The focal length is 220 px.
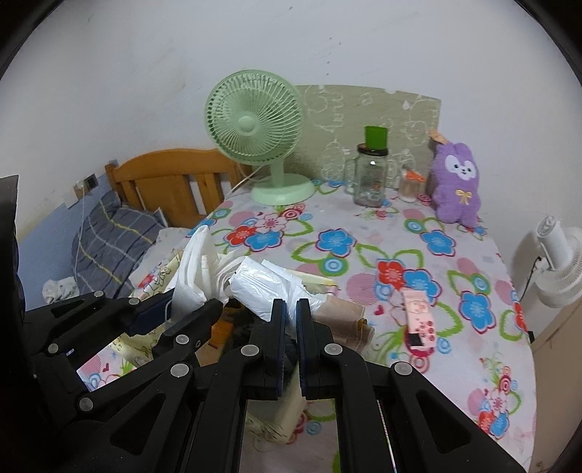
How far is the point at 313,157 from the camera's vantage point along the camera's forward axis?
61.2 centimetres

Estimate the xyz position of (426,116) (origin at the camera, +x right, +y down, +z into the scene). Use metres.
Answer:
(0.352, -0.340, 0.419)

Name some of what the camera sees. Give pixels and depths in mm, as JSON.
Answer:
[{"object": "plastic pack", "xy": [266, 291], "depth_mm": 127}]

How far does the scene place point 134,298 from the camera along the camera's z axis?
0.111m

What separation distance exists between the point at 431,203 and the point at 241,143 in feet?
1.607

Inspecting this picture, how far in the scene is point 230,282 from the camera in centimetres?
13.5

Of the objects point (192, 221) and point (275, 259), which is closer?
point (275, 259)

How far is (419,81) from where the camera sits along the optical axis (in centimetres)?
36.6

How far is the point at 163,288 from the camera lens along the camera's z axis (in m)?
0.232

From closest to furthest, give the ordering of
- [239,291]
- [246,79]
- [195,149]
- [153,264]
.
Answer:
[239,291] < [246,79] < [153,264] < [195,149]

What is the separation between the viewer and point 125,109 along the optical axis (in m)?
0.665

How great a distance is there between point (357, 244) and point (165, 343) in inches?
14.21

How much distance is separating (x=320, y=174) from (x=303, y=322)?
23.88 inches

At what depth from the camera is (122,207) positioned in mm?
934

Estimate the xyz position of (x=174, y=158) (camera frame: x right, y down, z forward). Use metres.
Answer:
(-0.442, -0.348, 0.730)

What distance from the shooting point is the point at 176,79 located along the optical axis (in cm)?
54.0

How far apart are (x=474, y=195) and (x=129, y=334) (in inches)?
24.52

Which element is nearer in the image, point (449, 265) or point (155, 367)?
point (155, 367)
